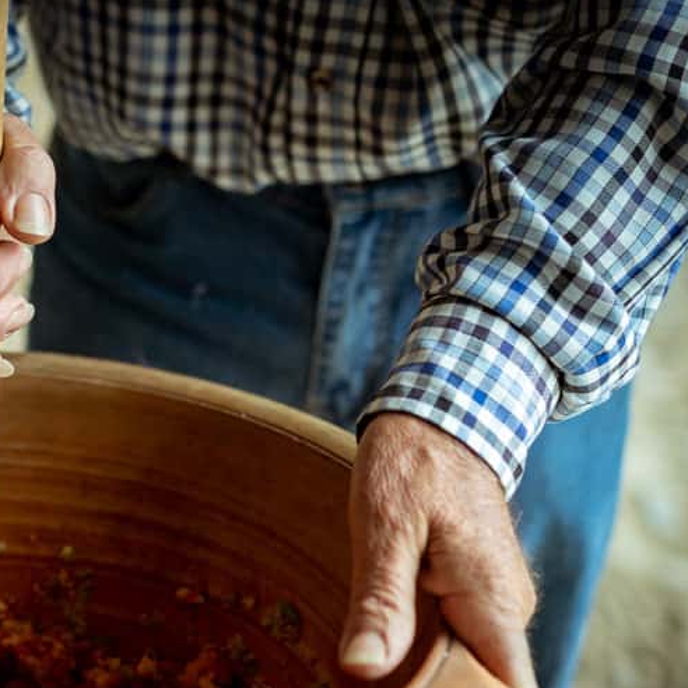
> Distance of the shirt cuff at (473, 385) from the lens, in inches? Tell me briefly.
Looks like 42.5 inches.
